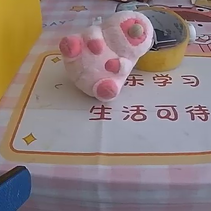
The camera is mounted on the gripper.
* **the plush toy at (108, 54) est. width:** 6.8 centimetres
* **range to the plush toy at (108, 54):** 29.5 centimetres
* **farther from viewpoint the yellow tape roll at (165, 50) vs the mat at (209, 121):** the yellow tape roll
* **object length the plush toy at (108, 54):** 10.0 centimetres
